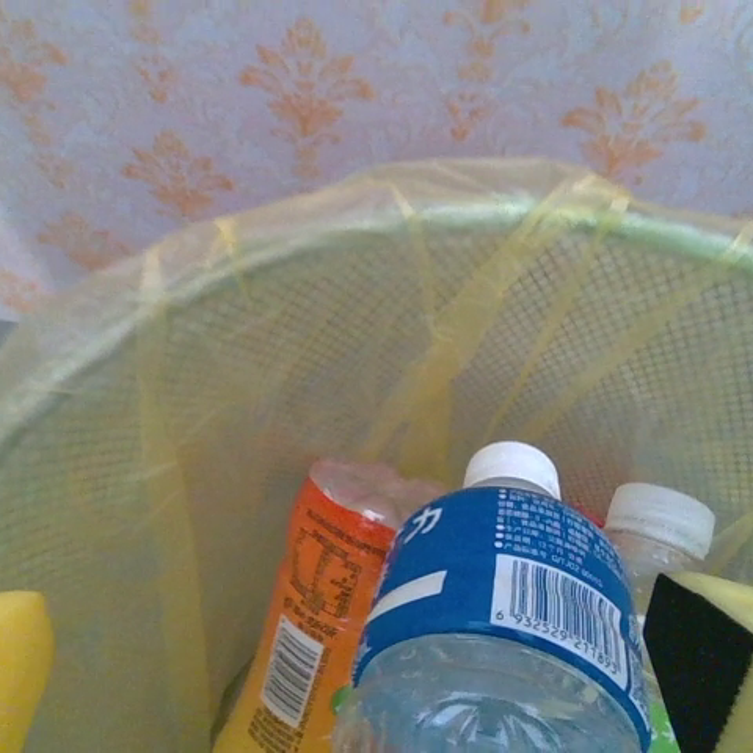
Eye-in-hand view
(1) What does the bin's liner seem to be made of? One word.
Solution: Plastic
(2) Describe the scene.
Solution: The camera looks down into a round mesh bin with a thin yellowish liner, holding several plastic bottles. Behind it is a pale surface with an orange floral pattern. Parts of the gripper show at the left and right edges.
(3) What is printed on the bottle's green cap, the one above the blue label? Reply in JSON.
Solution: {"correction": "The cap above the blue label is white, not green", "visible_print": null}
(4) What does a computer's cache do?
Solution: It keeps frequently used data close at hand so it can be reached faster.
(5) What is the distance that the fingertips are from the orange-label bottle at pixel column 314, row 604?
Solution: 110 mm
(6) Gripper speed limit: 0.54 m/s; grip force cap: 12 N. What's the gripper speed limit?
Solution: 0.54 m/s
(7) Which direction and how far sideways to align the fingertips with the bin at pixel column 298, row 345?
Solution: 13 mm to the left
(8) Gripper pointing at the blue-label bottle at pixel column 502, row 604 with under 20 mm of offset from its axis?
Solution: no
